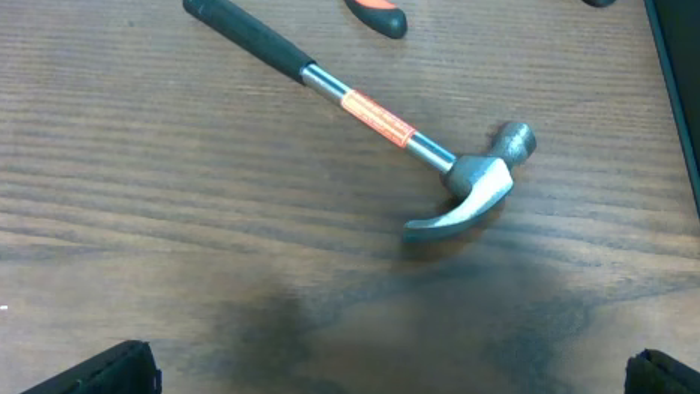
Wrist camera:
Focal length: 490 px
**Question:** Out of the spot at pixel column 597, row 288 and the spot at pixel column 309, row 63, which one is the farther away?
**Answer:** spot at pixel column 309, row 63

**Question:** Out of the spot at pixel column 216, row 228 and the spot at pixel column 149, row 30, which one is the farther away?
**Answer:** spot at pixel column 149, row 30

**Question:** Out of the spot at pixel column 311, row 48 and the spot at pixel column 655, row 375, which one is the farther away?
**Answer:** spot at pixel column 311, row 48

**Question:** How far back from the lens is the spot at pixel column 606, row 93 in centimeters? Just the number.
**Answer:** 20.9

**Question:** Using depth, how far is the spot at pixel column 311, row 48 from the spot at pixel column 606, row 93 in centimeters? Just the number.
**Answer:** 13.8

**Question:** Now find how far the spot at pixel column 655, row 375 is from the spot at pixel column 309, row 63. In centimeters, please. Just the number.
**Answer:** 18.3

